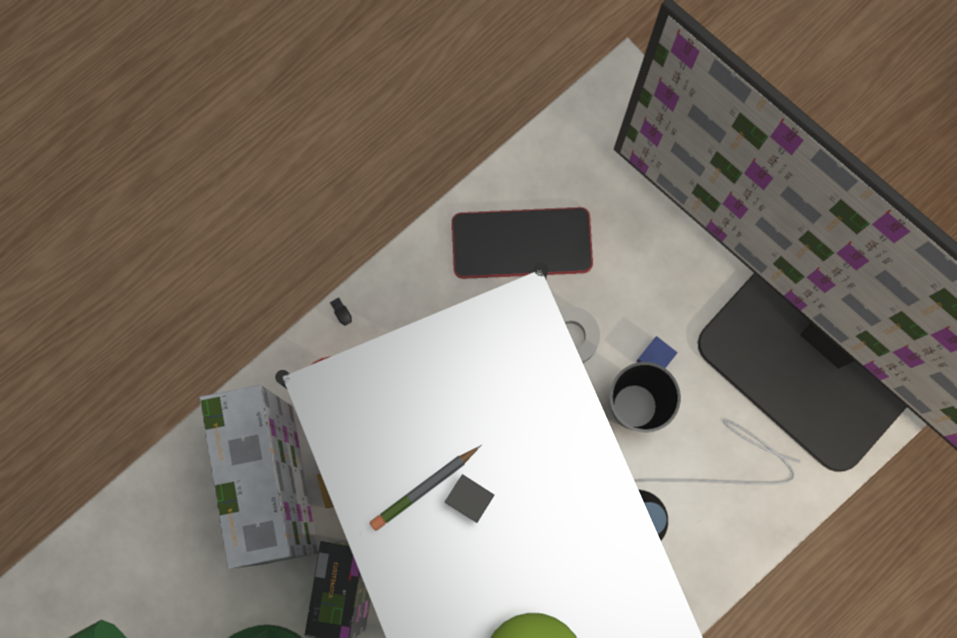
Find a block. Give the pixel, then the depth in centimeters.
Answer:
(658, 353), 141.0 centimeters

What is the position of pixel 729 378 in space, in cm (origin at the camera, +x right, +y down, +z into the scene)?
(27.4, 6.5, 141.5)

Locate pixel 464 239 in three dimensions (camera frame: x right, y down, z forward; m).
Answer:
(-0.016, -0.088, 1.444)

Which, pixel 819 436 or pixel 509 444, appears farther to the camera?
pixel 819 436

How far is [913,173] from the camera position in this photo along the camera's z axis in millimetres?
2286

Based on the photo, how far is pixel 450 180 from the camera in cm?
228.9

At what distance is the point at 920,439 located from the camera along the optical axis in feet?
7.248

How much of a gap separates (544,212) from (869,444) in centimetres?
43.5

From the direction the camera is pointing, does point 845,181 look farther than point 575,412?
Yes

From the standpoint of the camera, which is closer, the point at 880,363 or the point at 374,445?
the point at 374,445

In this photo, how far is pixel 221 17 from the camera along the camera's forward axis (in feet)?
7.683

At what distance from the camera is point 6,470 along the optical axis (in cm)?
220.9

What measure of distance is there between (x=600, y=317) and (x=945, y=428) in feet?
1.242

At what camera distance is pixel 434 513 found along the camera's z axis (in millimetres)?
868

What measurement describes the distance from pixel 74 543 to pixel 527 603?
71.9 centimetres

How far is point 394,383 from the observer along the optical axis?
2.897 ft

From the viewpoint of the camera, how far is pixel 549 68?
232.2cm

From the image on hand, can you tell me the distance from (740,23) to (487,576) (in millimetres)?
1698
